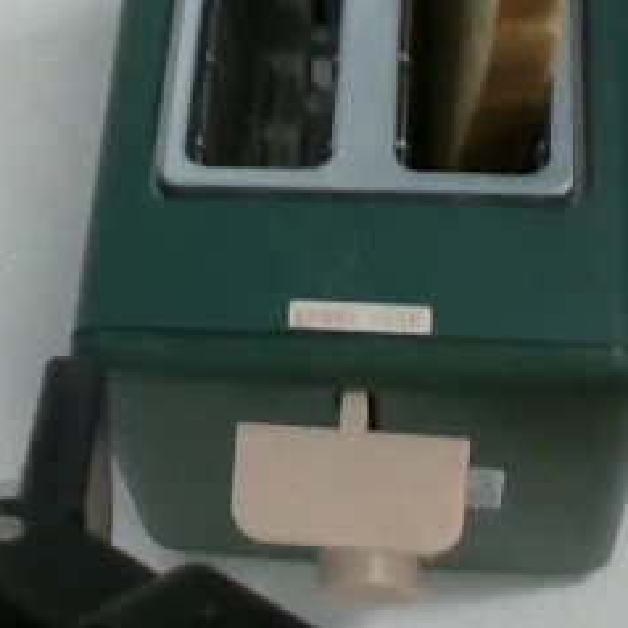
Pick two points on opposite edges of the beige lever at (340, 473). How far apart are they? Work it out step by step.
True size ≈ 5.0 cm
Edge pixels: (232, 463), (469, 485)
Apparent size = √((469 − 232)² + (485 − 463)²) = 238 px
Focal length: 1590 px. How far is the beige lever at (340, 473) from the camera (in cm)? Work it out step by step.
Distance from the camera = focal length × true size ÷ apparent size = 1590 × 5.0 ÷ 238 = 33.4 cm
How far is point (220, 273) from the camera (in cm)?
34.8
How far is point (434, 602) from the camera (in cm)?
46.6
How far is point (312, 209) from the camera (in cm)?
35.2
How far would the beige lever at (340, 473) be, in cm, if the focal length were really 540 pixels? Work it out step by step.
Distance from the camera = focal length × true size ÷ apparent size = 540 × 5.0 ÷ 238 = 11.3 cm
